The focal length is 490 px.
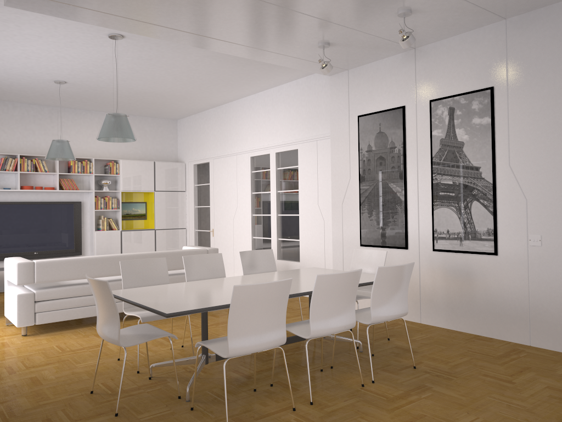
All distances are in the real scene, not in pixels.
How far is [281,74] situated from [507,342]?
4.89 m

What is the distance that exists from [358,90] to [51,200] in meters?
6.40

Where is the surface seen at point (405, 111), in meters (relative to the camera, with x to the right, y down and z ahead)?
(1.55, -1.11, 6.03)

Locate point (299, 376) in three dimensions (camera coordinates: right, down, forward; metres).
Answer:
(0.15, 1.47, 4.08)

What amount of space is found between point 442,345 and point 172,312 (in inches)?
117

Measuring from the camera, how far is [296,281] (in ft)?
15.0

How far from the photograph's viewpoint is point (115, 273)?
241 inches

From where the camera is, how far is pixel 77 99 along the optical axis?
9040 millimetres

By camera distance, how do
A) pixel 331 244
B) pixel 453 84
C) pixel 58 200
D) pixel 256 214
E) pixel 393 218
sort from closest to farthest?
pixel 453 84, pixel 393 218, pixel 331 244, pixel 256 214, pixel 58 200

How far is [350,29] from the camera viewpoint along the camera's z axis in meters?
5.25

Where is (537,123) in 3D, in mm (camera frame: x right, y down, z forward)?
(2522, -757, 4793)

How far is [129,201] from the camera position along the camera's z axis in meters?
10.5

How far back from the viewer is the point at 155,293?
13.1ft

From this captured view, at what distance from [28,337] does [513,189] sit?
5.52m

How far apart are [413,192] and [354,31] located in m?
2.02

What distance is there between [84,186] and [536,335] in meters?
8.42

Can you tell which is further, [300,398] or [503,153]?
[503,153]

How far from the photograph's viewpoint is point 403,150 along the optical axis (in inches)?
238

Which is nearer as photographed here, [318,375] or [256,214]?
[318,375]

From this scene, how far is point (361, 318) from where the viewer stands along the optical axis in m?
4.12

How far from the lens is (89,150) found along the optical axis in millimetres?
10053

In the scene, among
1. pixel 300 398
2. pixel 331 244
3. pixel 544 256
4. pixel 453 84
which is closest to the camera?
pixel 300 398

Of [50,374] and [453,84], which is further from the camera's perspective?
[453,84]
